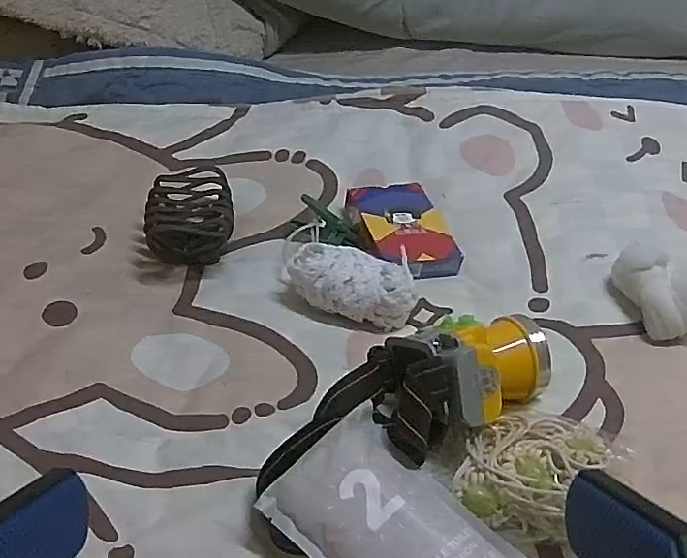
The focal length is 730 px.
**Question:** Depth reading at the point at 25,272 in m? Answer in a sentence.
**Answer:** The camera is 0.486 m from the point at 25,272.

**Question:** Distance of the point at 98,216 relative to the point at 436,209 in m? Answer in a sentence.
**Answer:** The distance is about 0.261 m.

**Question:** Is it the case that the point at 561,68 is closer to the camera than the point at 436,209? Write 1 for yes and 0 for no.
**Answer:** 0

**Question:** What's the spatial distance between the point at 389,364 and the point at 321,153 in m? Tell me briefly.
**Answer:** Roughly 0.264 m in a straight line.

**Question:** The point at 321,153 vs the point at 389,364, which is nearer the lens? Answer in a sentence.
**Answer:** Pretty sure it's the point at 389,364.

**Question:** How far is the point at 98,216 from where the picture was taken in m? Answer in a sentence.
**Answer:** It's roughly 0.546 m from the lens.

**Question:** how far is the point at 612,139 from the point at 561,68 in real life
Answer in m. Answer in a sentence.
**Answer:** My estimate is 0.187 m.

